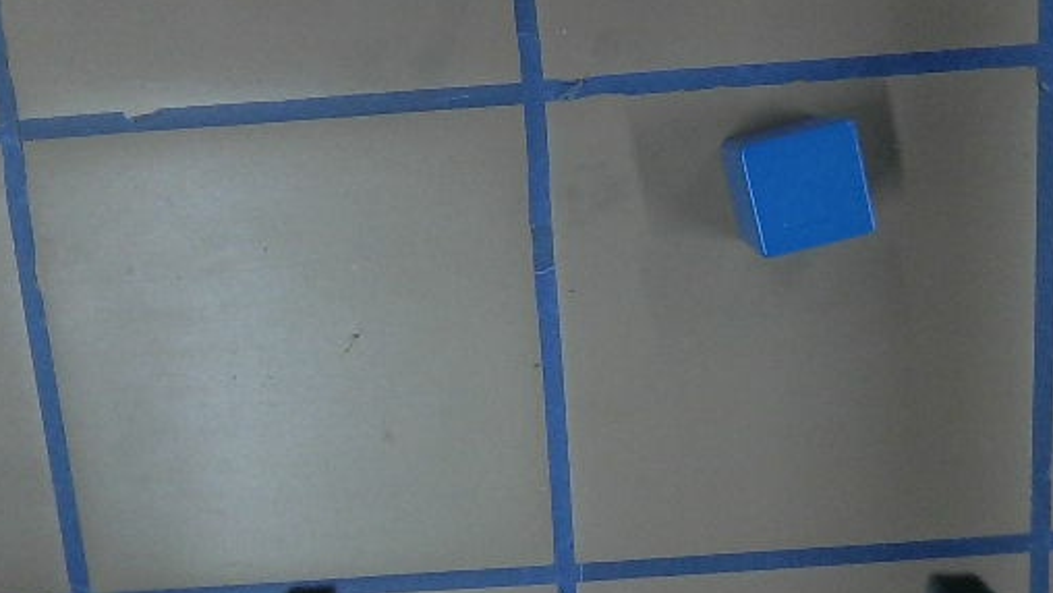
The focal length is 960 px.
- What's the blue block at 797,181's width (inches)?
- Approx. 2.2 inches
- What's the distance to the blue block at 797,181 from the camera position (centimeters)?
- Approx. 40.1 centimeters
